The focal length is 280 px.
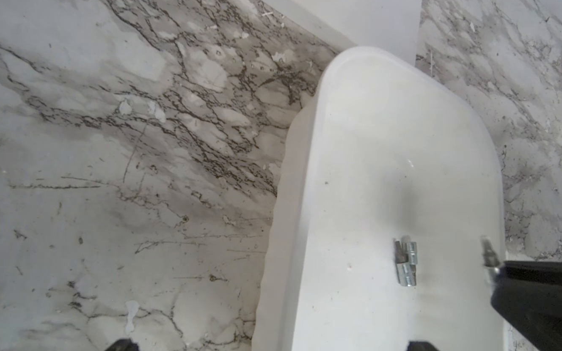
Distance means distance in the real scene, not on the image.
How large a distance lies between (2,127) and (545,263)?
0.888 feet

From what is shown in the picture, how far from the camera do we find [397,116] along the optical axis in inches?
9.12

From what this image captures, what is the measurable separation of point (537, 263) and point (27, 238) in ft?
0.809

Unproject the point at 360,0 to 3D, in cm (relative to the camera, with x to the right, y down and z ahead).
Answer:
(7.0, -14.5, 26.5)

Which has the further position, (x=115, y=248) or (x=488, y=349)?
(x=488, y=349)

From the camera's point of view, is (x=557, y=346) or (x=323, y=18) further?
(x=323, y=18)

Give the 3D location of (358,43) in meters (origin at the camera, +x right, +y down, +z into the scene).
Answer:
(0.065, -0.105, 0.252)

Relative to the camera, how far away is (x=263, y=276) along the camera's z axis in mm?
187

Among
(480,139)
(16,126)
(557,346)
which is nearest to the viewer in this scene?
(557,346)

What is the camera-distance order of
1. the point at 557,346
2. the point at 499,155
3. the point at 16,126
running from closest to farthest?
the point at 557,346
the point at 16,126
the point at 499,155

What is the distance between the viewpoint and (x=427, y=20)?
336 millimetres

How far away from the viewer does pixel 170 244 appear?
165 mm

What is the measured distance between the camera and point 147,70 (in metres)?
0.181

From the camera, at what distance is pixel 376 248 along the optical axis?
0.232 metres

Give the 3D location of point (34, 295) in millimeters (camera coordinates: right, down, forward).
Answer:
(-122, 55, 133)

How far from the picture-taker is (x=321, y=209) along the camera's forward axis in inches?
8.49

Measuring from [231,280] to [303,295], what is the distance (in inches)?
2.07

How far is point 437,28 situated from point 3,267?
0.427 m

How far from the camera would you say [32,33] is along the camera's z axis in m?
0.156

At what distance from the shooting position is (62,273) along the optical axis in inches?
5.49

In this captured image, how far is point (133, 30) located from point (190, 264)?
0.143 metres

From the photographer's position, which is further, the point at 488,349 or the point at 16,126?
the point at 488,349

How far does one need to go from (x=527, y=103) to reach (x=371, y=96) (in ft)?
1.083
